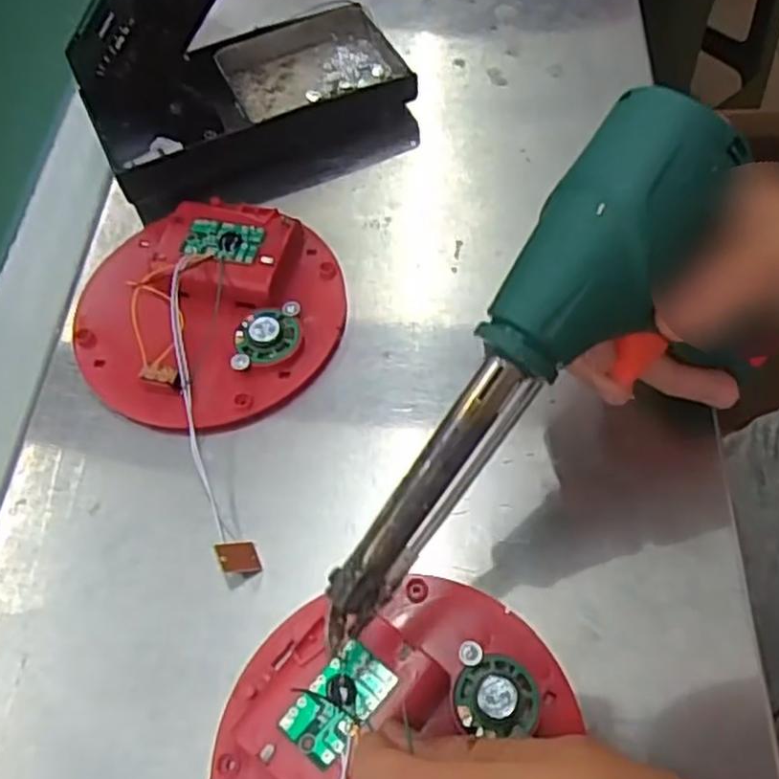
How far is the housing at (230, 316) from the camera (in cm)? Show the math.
Edge pixels: (72, 320), (346, 320)
Actual size ≈ 12.5 cm
Size in the image = 346 - 72 = 274 px
Focal length ≈ 740 px
Distance from the camera = focal length * actual size / size in the image = 740 * 12.5 / 274 = 33.8 cm
